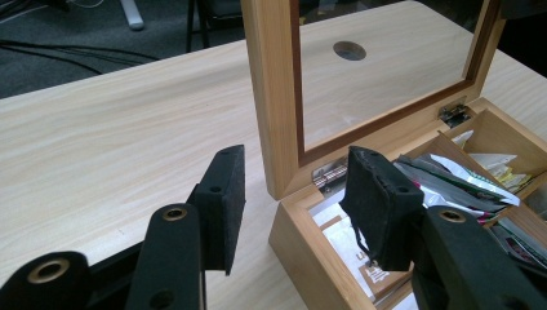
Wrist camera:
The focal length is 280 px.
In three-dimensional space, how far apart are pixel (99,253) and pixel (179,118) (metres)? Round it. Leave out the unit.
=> 0.15
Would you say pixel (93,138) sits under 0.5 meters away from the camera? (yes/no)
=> Yes
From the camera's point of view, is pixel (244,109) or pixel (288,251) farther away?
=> pixel (244,109)
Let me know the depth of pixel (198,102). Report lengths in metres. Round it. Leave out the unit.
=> 0.32
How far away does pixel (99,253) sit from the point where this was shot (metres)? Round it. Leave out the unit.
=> 0.21
